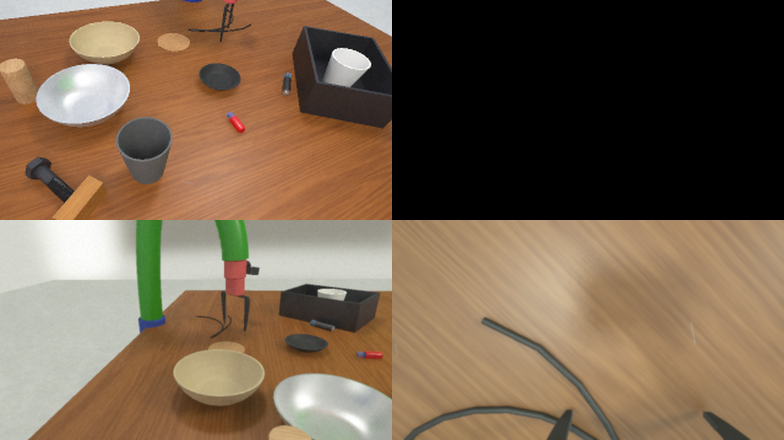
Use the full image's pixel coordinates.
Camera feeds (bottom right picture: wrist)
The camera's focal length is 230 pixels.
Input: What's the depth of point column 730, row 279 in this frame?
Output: Approx. 144 millimeters.
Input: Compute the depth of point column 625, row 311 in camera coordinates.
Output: Approx. 149 millimeters.
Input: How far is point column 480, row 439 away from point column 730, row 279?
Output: Approx. 197 millimeters.
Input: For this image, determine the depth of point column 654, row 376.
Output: Approx. 154 millimeters.
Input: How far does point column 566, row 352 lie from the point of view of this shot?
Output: Approx. 153 millimeters.
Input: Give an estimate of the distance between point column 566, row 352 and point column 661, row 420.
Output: Approx. 79 millimeters.
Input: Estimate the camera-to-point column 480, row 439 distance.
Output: Approx. 164 millimeters.
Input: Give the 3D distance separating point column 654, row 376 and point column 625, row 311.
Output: Approx. 47 millimeters.
